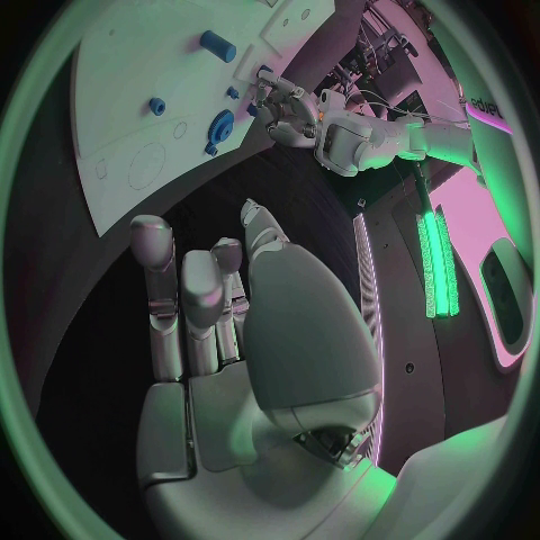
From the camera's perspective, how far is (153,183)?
185 millimetres

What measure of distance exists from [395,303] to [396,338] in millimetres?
313

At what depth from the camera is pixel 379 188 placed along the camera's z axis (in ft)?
6.780

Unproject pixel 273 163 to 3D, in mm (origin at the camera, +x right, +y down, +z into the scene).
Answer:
(80, -868, 1395)

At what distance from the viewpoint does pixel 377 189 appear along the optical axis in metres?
2.087

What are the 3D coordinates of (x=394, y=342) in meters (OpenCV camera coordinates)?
(1.166, 0.528, 1.024)

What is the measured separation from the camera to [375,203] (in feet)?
7.195

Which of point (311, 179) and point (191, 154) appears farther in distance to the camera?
point (311, 179)

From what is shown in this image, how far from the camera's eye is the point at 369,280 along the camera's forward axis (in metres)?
1.595

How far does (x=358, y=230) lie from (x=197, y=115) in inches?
104.31

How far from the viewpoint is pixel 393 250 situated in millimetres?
1517

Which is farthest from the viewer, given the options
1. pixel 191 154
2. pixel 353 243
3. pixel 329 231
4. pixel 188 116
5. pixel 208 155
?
pixel 353 243

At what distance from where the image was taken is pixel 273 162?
4.602ft

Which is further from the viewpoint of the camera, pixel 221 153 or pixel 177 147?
pixel 221 153

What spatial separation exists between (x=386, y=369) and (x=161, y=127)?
1.660 m

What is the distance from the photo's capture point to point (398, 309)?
1.133 meters

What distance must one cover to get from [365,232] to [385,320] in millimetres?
1295

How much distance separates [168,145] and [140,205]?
94mm

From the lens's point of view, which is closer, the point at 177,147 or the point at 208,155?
the point at 177,147

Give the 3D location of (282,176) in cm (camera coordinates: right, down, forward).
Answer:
(17.2, -76.9, 142.5)

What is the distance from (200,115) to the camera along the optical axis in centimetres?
17.1

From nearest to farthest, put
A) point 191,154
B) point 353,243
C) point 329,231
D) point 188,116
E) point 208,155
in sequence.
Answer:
point 188,116, point 191,154, point 208,155, point 329,231, point 353,243

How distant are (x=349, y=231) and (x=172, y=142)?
7.897 ft
